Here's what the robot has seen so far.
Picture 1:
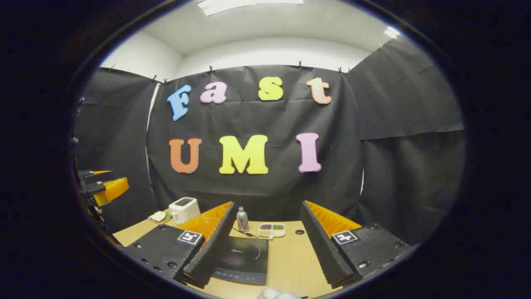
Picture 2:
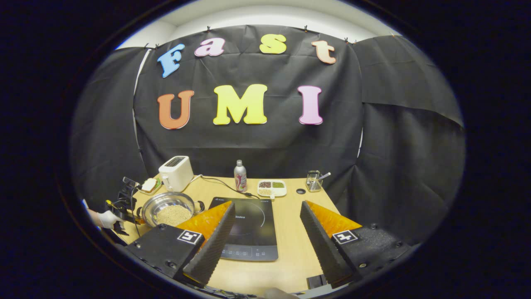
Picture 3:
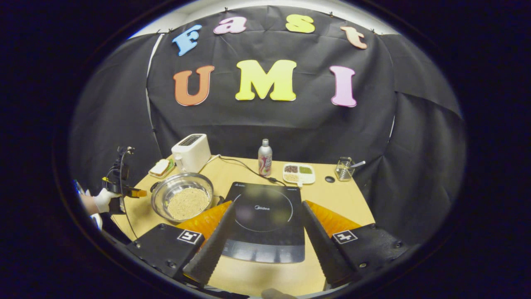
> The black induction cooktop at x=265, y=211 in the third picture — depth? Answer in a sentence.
Seen from the camera, the black induction cooktop at x=265, y=211 in the third picture lies at a depth of 394 mm.
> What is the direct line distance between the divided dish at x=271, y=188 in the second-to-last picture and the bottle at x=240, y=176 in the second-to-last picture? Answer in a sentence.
Measured in 3D, the distance from the divided dish at x=271, y=188 in the second-to-last picture to the bottle at x=240, y=176 in the second-to-last picture is 196 mm.
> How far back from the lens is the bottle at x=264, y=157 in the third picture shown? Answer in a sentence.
The bottle at x=264, y=157 in the third picture shown sits 600 mm from the camera.
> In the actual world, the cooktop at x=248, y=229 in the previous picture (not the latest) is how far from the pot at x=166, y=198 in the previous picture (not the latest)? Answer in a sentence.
distance from the cooktop at x=248, y=229 in the previous picture (not the latest) to the pot at x=166, y=198 in the previous picture (not the latest) is roughly 420 mm
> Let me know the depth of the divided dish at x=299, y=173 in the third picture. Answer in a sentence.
The divided dish at x=299, y=173 in the third picture appears at a camera distance of 648 mm.
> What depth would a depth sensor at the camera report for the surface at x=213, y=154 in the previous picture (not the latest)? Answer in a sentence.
Looking through the camera, the surface at x=213, y=154 in the previous picture (not the latest) is about 882 mm away.
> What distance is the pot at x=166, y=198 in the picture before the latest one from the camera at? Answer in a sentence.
Judging by eye, the pot at x=166, y=198 in the picture before the latest one is 463 mm from the camera.
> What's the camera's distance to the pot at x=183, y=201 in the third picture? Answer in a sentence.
From the lens, the pot at x=183, y=201 in the third picture is about 410 mm away.
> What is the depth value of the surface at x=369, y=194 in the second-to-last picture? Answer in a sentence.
Looking through the camera, the surface at x=369, y=194 in the second-to-last picture is about 682 mm away.
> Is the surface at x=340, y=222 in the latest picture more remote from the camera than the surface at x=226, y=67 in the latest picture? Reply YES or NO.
NO
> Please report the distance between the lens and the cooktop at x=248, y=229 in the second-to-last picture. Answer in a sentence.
The image puts the cooktop at x=248, y=229 in the second-to-last picture at a depth of 398 mm.
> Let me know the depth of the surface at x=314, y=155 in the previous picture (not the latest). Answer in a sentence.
The surface at x=314, y=155 in the previous picture (not the latest) sits 898 mm from the camera.
